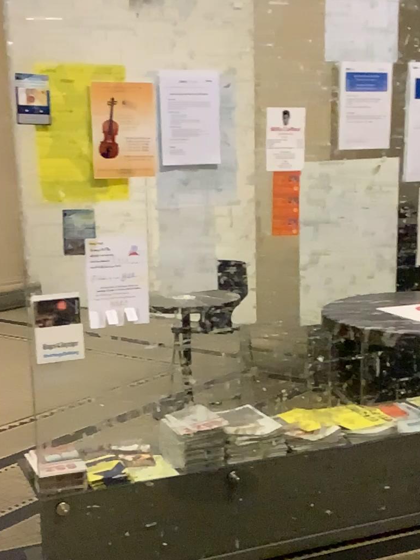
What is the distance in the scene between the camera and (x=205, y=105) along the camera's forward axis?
9.54ft

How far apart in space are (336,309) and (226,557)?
1.29 metres

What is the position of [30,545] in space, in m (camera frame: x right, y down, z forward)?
(-0.69, 1.02, 3.27)

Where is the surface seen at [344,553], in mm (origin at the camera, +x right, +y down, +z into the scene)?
(522, 1063, 3285)

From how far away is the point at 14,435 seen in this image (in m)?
4.74

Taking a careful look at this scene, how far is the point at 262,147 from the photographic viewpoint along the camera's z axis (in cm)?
302

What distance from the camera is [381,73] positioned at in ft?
10.4

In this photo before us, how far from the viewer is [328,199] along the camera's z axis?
10.4 ft

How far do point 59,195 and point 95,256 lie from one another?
8.9 inches

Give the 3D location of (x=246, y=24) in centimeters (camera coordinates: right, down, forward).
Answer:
(12, -85, 294)

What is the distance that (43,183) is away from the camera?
109 inches

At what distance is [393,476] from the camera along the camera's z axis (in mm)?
3484

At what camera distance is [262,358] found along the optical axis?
122 inches

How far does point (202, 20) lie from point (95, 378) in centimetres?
123

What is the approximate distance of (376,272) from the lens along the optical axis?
3314 mm

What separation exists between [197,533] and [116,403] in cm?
61

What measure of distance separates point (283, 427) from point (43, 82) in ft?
5.01
